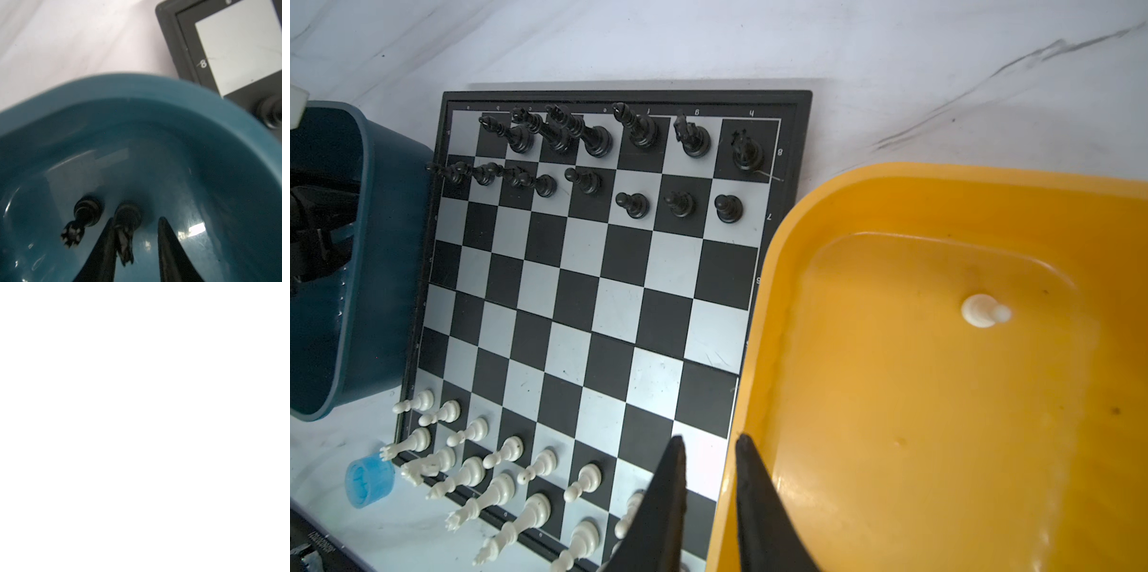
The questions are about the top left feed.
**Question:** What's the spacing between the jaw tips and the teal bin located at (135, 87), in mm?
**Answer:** 84

